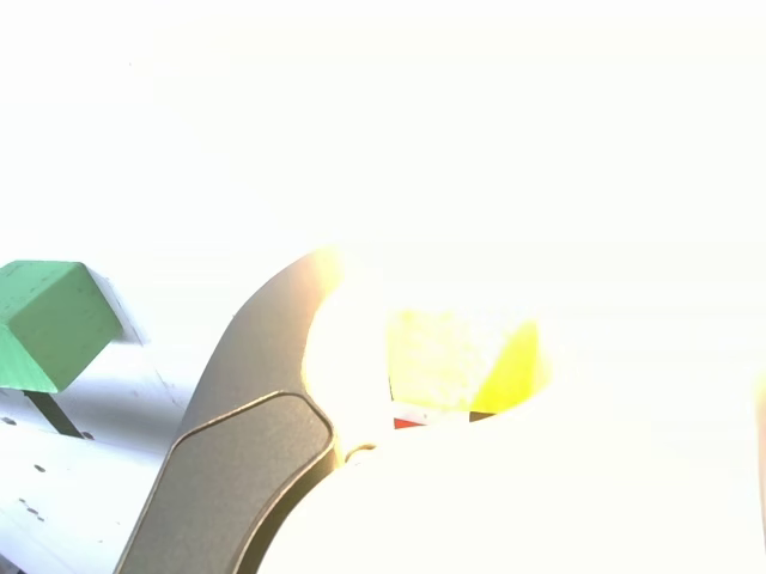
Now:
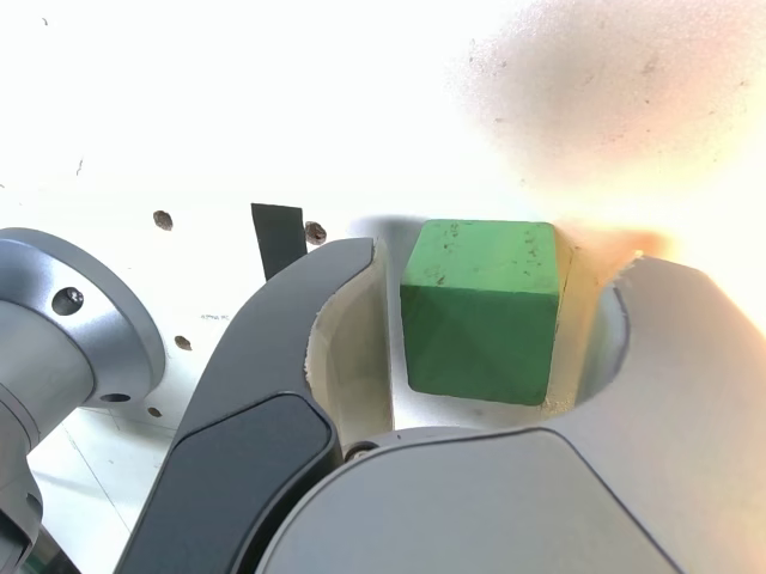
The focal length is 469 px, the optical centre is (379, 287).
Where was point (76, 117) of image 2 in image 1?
out of view
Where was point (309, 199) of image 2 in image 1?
out of view
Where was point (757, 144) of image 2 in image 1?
[153, 207]
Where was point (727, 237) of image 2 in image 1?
[181, 267]
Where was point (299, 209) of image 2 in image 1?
out of view
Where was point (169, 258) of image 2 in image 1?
out of view
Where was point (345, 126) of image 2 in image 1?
out of view
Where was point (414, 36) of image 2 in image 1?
out of view
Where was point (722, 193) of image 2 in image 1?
[158, 238]
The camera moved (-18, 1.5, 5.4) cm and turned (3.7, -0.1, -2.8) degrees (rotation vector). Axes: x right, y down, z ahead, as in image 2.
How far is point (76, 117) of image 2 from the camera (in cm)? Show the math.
In image 1: out of view, so can't triangulate
Depth ~ 16.9 cm
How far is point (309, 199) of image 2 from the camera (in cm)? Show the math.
In image 1: out of view, so can't triangulate
Depth ~ 16.3 cm
